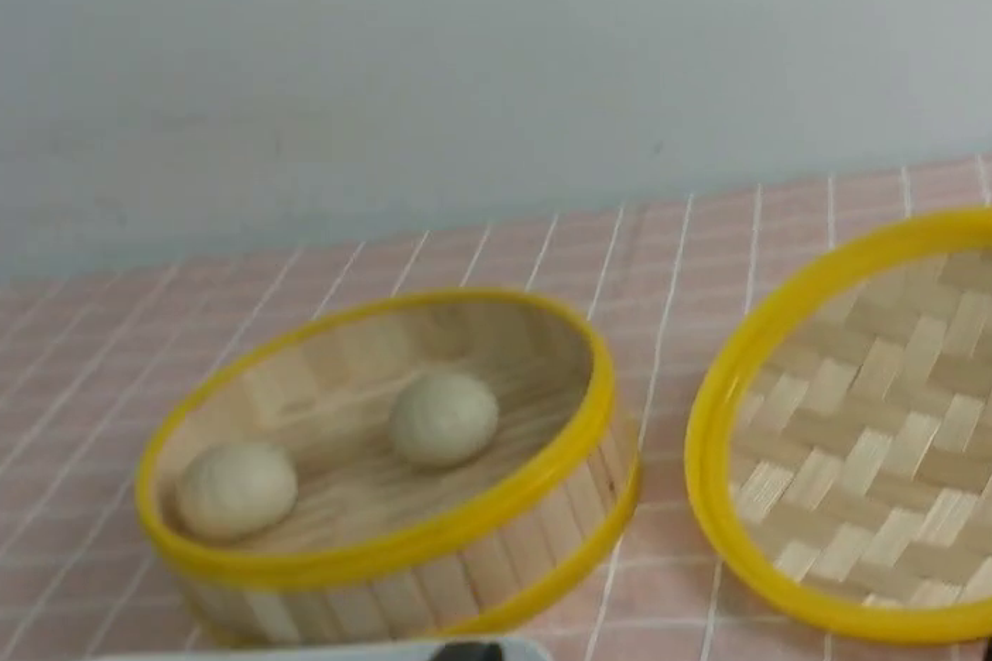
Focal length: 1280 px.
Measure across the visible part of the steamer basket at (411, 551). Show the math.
Physical size ≈ 22.1 cm
Opposite edges: (138, 505), (635, 440)
Size in the image = √((635 − 138)² + (505 − 440)²) = 501 px
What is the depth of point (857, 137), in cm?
84.3
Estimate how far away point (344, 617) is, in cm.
52.6
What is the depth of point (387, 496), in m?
0.606
